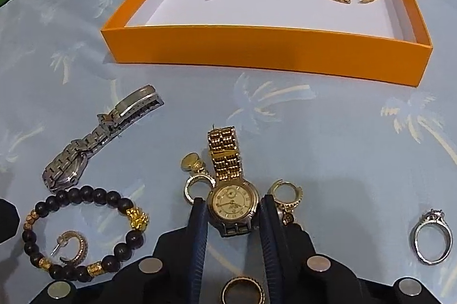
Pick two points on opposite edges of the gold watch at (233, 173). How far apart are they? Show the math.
Actual span ≈ 4.8 cm
Edges: (233, 127), (233, 235)
Apparent span = 235 − 127 = 108 px
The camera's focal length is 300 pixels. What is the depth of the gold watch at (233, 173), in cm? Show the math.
Depth = focal length × actual span ÷ apparent span = 300 × 4.8 ÷ 108 = 13.3 cm
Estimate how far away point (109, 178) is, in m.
0.149
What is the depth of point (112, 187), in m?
0.145
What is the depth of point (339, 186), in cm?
13.0
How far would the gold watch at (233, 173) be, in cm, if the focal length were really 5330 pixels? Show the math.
Depth = focal length × actual span ÷ apparent span = 5330 × 4.8 ÷ 108 = 236.9 cm
